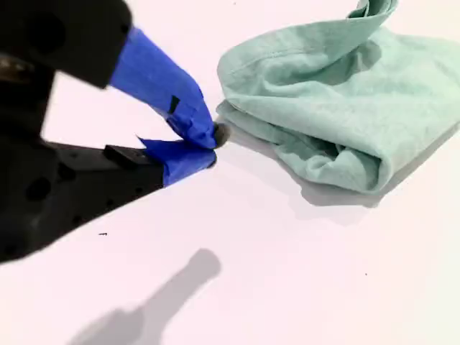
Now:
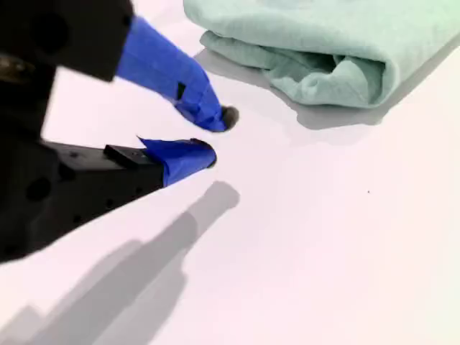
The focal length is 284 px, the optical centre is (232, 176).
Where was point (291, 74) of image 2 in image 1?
[297, 152]
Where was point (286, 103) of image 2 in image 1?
[291, 176]
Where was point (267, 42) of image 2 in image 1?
[278, 123]
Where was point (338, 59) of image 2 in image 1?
[340, 148]
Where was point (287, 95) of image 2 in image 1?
[293, 170]
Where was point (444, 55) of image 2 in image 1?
[434, 148]
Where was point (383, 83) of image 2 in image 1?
[379, 175]
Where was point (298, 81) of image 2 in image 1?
[303, 160]
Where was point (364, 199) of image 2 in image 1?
[359, 281]
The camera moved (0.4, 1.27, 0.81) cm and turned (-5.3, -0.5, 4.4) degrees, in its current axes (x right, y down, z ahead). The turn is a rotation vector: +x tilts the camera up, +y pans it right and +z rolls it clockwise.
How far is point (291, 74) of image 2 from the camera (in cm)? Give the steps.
Same point in image 1: (297, 152)
Lens distortion: small
With the camera's turn undone = (297, 152) rotated by (5.3, 0.5, -4.4) degrees = (297, 120)
Disparity in y = 120 - 74 = 46 px
Pixels from centre = 120 - 176 = -56 px
Depth = (focal length * move down - pixels from centre * move ahead) / disparity = (284 * 1.27 - (-56) * 0.81) / 46 = (360.68 - (-45.36)) / 46 = 406.04 / 46 = 8.8 cm
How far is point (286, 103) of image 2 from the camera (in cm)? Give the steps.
Same point in image 1: (291, 176)
Lens distortion: small
With the camera's turn undone = (291, 176) rotated by (5.3, 0.5, -4.4) degrees = (293, 145)
Disparity in y = 145 - 103 = 42 px
Pixels from centre = 145 - 176 = -31 px
Depth = (focal length * move down - pixels from centre * move ahead) / disparity = (284 * 1.27 - (-31) * 0.81) / 42 = (360.68 - (-25.11)) / 42 = 385.79 / 42 = 9.2 cm
